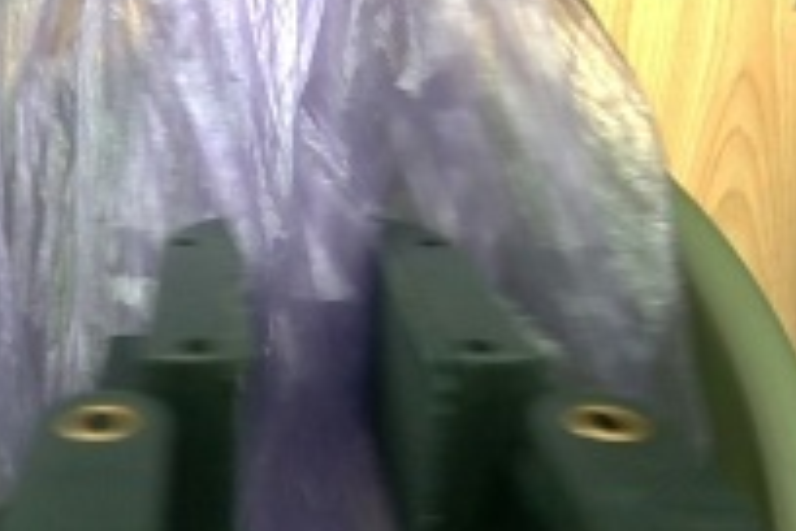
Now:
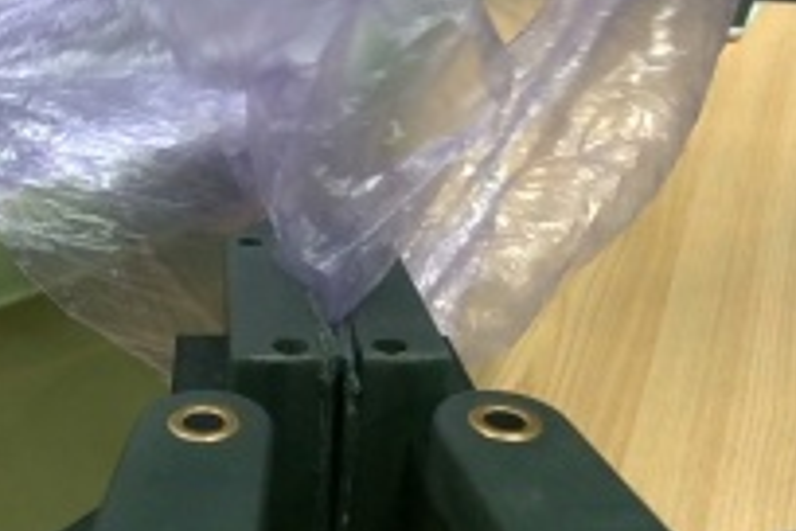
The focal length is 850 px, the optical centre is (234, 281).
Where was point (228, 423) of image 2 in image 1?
on the gripper
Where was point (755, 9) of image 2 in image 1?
out of view
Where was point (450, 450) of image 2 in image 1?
on the gripper
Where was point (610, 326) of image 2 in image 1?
hidden
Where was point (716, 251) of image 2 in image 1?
out of view
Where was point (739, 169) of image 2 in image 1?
out of view
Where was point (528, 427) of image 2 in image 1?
on the gripper
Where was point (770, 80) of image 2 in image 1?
out of view
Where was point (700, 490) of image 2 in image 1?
out of view
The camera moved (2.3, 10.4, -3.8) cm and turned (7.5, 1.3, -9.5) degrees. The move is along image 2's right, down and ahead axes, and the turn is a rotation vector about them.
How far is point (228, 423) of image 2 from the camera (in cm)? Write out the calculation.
Same point in image 1: it moves with the camera, so can't triangulate
Estimated depth ~ 7.5 cm
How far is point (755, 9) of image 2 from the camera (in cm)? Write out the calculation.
Same point in image 1: out of view, so can't triangulate
Estimated depth ~ 48.3 cm
